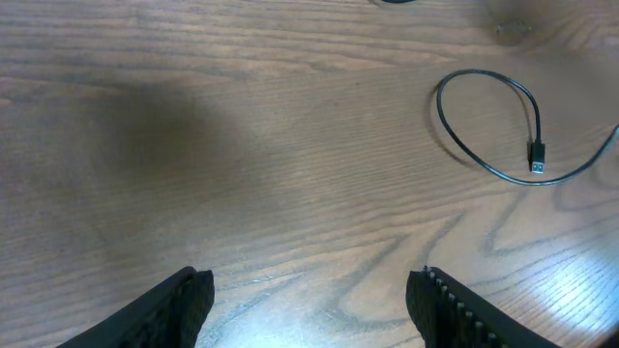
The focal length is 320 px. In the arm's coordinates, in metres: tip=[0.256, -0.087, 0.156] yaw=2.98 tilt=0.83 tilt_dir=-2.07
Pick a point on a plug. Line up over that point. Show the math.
Plug: at (539, 158)
Spot straight below the gripper: (236, 279)
Gap right in the picture ≈ 0.362 m
Gap up in the picture ≈ 0.147 m
Picture right, in the arm's axes = (cos(yaw), sin(yaw)) = (cos(2.98), sin(2.98)) = (-0.987, 0.161)
Picture up, in the arm's axes = (-sin(yaw), cos(yaw)) = (-0.161, -0.987)
Move = gap right × picture right + gap up × picture up = 0.362 × (-0.987, 0.161) + 0.147 × (-0.161, -0.987) = (-0.381, -0.087) m
Target = tip + move = (0.256, -0.087) + (-0.381, -0.087) = (-0.125, -0.174) m
Distance to move = √((-0.381)² + (-0.087)²) = 0.391 m
Lined up to begin with (within 0.02 m)? 0.391 ≥ 0.02, so no
